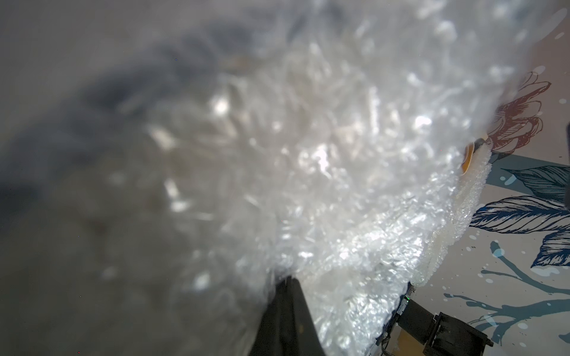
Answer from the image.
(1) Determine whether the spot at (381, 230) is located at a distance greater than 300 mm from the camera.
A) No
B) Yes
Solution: A
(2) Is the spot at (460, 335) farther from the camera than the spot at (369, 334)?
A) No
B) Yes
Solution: B
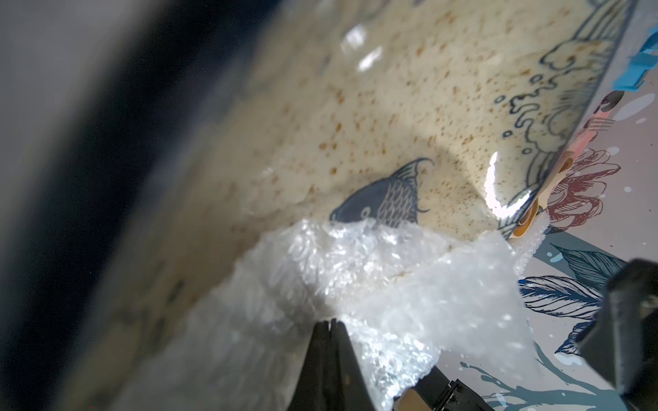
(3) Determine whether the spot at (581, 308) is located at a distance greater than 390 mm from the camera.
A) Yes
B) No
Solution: A
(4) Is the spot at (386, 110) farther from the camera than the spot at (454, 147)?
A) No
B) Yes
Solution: A
